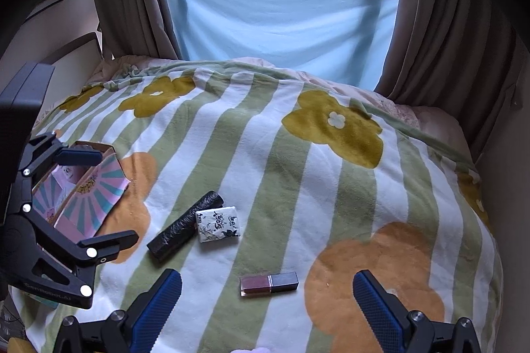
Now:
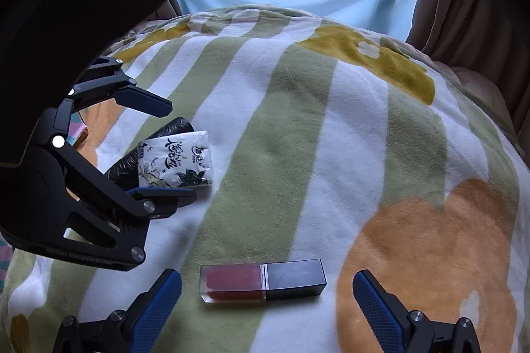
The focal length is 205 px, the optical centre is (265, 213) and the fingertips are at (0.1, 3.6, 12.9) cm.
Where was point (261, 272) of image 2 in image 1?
[268, 279]
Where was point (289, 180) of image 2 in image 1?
[279, 233]
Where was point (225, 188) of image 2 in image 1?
[245, 238]
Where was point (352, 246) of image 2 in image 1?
[312, 265]
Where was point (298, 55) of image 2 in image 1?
[284, 141]
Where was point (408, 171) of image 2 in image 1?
[346, 223]
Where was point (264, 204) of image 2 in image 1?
[267, 246]
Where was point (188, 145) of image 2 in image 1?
[226, 215]
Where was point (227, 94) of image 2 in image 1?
[239, 172]
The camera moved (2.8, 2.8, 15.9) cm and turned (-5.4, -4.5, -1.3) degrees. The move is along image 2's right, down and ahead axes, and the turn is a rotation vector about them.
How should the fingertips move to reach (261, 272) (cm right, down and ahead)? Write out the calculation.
In image 1: (268, 279)
Lens distortion: small
Corrected for the turn = (268, 279) rotated by (5.4, 4.5, 1.3) degrees = (283, 259)
Parallax in x = 283 - 261 = 22 px
Pixels from centre = 283 - 265 = 18 px
Depth = (focal length · move right - pixels from centre · move ahead) / parallax = (205 · 2.8 - 18 · 15.9) / 22 = (574 - 286.2) / 22 = 287.8 / 22 = 13.1 cm
Right of the camera = (x - centre x) · depth / focal length = (261 - 265) · 13.1 / 205 = -0.3 cm
Down from the camera = (y - centre y) · depth / focal length = (272 - 213) · 13.1 / 205 = 3.8 cm
From the fingertips = (right, down, depth) - fingertips = (-0.3, 3.8, 13.1) - (0.1, 3.6, 12.9) = (-0.4, 0.2, 0.2) cm
Between the fingers? yes
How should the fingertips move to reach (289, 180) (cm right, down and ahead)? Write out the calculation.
In image 1: (279, 233)
Lens distortion: small
Corrected for the turn = (279, 233) rotated by (5.4, 4.5, 1.3) degrees = (295, 214)
Parallax in y = 214 - 180 = 34 px
Pixels from centre = 214 - 213 = 1 px
Depth = (focal length · move down - pixels from centre · move ahead) / parallax = (205 · 2.8 - 1 · 15.9) / 34 = (574 - 15.9) / 34 = 558.1 / 34 = 16.4 cm
Right of the camera ≈ 2.0 cm
Down from the camera ≈ -2.8 cm
From the fingertips = (right, down, depth) - fingertips = (2.0, -2.8, 16.4) - (0.1, 3.6, 12.9) = (1.9, -6.4, 3.5) cm
Between the fingers? no
